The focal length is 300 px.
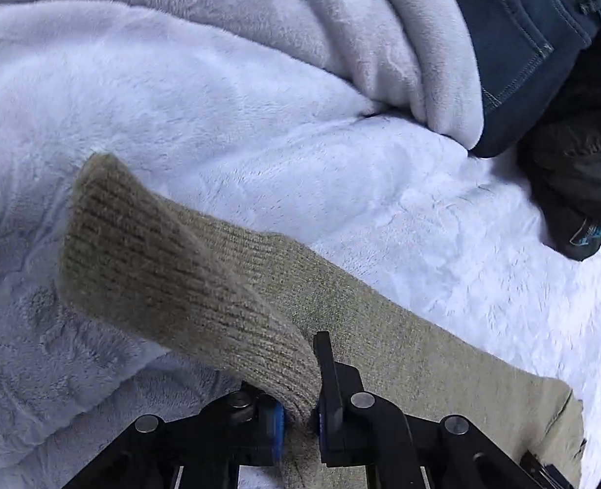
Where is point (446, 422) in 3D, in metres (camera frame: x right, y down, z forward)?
(0.036, 0.043, 0.059)

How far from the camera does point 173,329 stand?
0.068 m

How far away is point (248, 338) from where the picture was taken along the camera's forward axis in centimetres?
7.2

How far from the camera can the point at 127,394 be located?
3.91 inches

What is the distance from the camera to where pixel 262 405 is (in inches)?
2.76

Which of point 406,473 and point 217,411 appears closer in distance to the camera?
point 406,473

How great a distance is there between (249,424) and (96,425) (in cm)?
8.7

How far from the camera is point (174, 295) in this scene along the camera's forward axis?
66mm

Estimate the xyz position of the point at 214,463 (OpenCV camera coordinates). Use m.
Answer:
(-0.018, 0.045, 0.049)

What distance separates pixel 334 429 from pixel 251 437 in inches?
0.79

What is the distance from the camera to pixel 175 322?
67 millimetres

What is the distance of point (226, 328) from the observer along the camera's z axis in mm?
70

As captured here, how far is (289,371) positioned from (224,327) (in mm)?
21

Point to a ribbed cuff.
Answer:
(143, 262)

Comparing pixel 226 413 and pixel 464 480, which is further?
pixel 226 413

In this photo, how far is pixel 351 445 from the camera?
0.193 ft

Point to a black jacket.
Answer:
(594,173)
